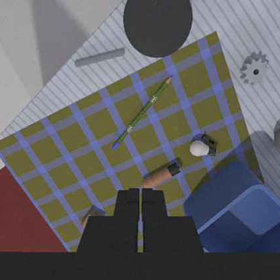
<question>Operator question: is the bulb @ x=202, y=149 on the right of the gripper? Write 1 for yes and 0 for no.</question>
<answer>1</answer>
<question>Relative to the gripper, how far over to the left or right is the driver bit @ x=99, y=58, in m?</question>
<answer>0.058 to the left</answer>
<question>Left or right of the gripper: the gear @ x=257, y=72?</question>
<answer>right</answer>
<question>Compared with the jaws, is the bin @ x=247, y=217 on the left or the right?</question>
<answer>right</answer>
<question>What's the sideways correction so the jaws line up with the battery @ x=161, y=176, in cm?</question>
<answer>3.3 to the right</answer>
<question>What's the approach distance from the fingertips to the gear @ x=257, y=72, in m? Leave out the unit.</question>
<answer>0.226</answer>
